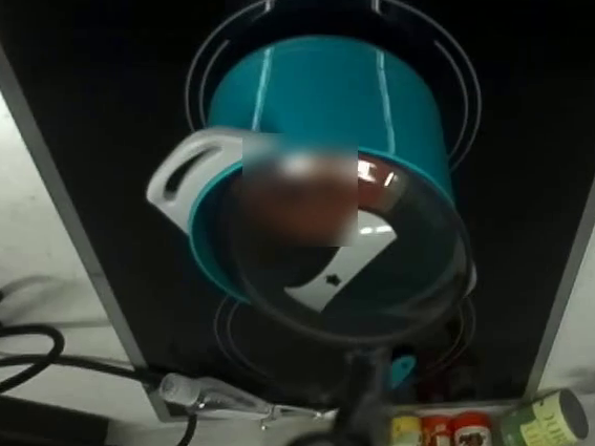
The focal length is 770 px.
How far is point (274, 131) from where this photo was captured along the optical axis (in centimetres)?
30.5

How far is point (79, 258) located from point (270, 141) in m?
0.229

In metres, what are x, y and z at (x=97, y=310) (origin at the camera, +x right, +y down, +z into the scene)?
(-0.126, 0.057, 0.525)

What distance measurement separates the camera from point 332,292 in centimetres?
33.7

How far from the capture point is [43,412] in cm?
61.9

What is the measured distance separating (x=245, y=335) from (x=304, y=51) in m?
0.263

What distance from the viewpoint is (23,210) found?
0.455m

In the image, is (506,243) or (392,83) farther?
(506,243)

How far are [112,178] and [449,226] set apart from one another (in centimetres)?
19.2

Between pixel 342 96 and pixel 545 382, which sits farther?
pixel 545 382

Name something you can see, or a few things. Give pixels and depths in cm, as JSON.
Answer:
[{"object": "lid", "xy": [411, 283], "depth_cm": 35.6}]

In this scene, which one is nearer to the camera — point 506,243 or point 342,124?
point 342,124

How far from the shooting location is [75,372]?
0.587 metres

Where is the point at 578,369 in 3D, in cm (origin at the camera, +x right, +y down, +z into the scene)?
(22.6, 11.9, 59.0)

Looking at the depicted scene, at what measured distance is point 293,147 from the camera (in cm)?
29.2

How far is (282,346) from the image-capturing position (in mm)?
560

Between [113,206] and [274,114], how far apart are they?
0.164 metres

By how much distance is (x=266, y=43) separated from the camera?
1.187ft
